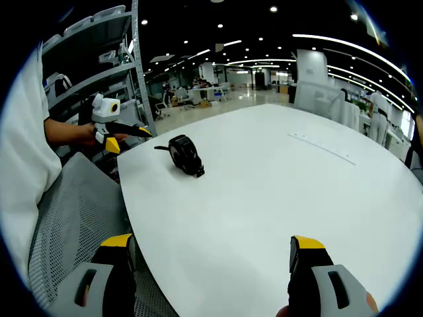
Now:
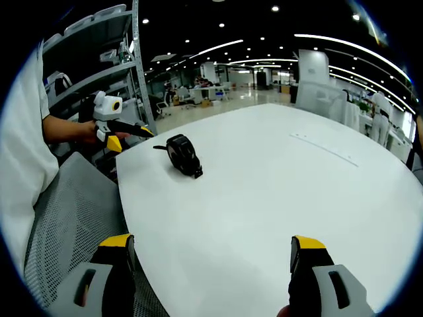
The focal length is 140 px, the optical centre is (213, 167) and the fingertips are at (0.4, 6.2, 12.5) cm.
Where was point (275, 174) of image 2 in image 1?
[275, 173]
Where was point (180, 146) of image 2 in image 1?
[182, 146]
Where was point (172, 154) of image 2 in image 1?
[174, 154]
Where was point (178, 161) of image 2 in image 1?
[180, 161]
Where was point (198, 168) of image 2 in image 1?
[200, 167]
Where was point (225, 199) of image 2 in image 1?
[227, 197]
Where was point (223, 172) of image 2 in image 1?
[224, 171]
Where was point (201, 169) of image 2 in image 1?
[202, 169]
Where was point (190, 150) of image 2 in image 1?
[192, 150]
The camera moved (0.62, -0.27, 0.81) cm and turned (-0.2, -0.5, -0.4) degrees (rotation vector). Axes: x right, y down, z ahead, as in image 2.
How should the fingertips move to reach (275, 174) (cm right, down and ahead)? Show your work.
Same point in image 1: (275, 173)
Lens distortion: small
Corrected for the turn = (275, 173) rotated by (0.2, 0.5, 0.4) degrees = (276, 173)
Disparity in x = 276 - 275 = 1 px, too small to triangulate
Depth ≈ 28.7 cm
Right of the camera ≈ 13.6 cm
Down from the camera ≈ 1.6 cm
Offset = (right, down, depth) - fingertips = (13.6, 1.6, 28.7) - (0.4, 6.2, 12.5) = (13.2, -4.6, 16.2) cm
Between the fingers? no
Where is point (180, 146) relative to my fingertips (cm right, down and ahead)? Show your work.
Same point in image 1: (182, 146)
Lens distortion: small
Corrected for the turn = (182, 146) rotated by (0.2, 0.5, 0.4) degrees = (183, 145)
Disparity in x = 183 - 180 = 3 px, too small to triangulate
Depth ≈ 31.4 cm
Right of the camera ≈ -7.8 cm
Down from the camera ≈ -4.9 cm
Offset = (right, down, depth) - fingertips = (-7.8, -4.9, 31.4) - (0.4, 6.2, 12.5) = (-8.2, -11.1, 18.9) cm
Between the fingers? no
